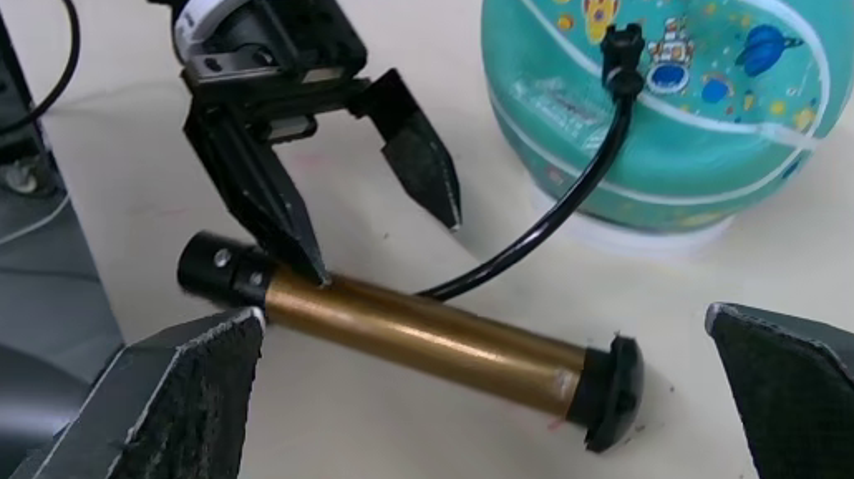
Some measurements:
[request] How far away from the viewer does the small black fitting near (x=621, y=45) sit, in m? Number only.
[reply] 0.278
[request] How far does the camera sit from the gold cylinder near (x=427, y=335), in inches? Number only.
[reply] 9.8
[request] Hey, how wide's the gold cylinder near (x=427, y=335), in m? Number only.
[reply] 0.027
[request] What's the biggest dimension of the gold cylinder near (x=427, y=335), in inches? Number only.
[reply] 5.0
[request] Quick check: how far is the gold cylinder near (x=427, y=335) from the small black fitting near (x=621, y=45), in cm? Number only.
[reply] 15.1
